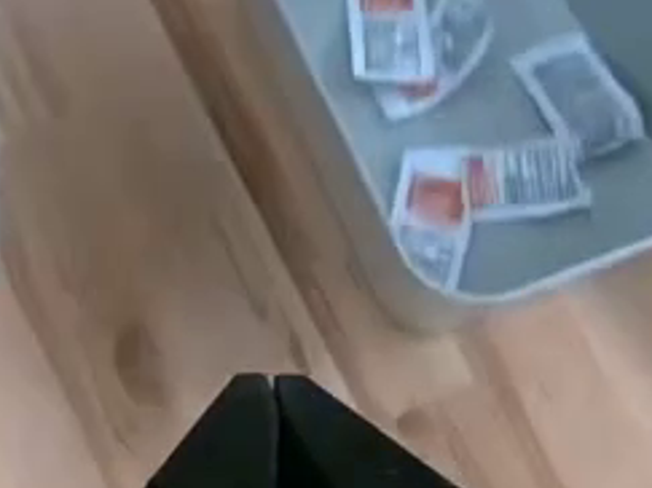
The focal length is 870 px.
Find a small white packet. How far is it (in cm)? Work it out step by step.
Location: (393, 57)
Edges: (349, 25), (429, 19)
Span in pixels = √((429 − 349)² + (25 − 19)²) = 80 px
True span ≈ 3.3 cm
Distance = focal length × true span ÷ span in pixels = 870 × 3.3 ÷ 80 = 35.9 cm
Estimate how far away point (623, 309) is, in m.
0.32
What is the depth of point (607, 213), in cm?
32.5
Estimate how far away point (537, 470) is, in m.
0.31
